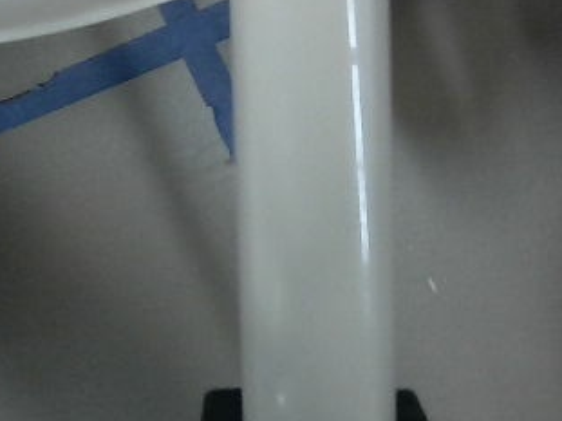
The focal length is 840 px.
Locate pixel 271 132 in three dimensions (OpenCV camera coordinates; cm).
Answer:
(-0.1, -1.1, 11.7)

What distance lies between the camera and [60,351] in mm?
272

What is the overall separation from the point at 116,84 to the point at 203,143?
2.9 cm

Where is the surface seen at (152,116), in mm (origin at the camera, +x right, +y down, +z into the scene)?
(-35, -26, 229)

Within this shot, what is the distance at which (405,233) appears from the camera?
0.232 meters

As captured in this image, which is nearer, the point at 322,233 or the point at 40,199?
the point at 322,233

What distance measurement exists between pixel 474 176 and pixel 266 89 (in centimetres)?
11.7

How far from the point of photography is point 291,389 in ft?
0.404

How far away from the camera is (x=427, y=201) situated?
0.743 ft

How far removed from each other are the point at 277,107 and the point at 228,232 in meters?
0.128

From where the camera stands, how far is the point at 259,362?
125 mm

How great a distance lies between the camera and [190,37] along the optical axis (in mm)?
217

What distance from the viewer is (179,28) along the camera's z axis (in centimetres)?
21.6

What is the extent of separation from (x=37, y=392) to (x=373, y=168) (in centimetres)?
20.0

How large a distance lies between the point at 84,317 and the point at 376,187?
0.167 meters

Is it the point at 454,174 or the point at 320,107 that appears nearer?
the point at 320,107

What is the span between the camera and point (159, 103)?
0.744 ft

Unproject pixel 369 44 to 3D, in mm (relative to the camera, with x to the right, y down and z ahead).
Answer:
(12, -23, 115)

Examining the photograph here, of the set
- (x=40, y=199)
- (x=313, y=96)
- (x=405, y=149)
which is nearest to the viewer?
(x=313, y=96)

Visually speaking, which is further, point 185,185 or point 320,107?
point 185,185

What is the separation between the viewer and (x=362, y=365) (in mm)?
123

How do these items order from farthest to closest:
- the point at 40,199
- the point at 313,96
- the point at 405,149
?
the point at 40,199, the point at 405,149, the point at 313,96

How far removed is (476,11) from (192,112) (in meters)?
0.078
